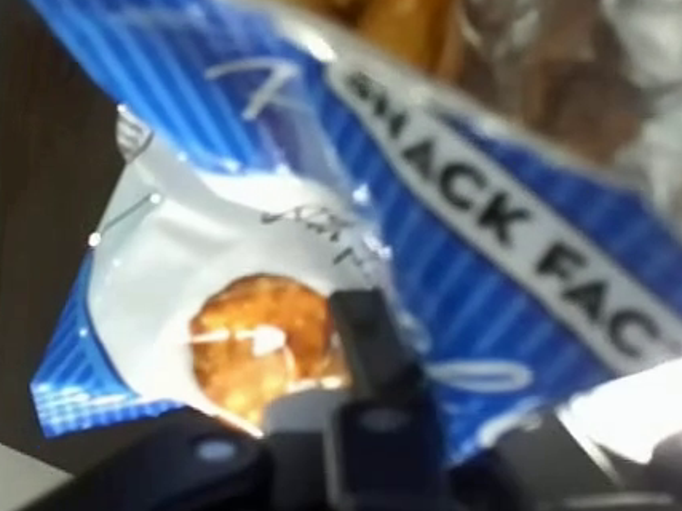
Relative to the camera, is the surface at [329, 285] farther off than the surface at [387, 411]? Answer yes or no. yes
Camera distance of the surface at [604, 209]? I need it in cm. In camera coordinates, the surface at [604, 209] has a depth of 12.1 cm.
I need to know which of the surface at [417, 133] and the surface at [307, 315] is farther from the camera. Of the pair the surface at [417, 133] and the surface at [307, 315], the one farther out is the surface at [307, 315].
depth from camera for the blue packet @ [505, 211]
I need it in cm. The camera's distance to the blue packet @ [505, 211] comes out to 12.4 cm.
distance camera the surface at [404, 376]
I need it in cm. The scene depth at the surface at [404, 376] is 14.1 cm.
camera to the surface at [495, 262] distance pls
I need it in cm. The distance from the camera to the surface at [495, 262] is 12.7 cm.
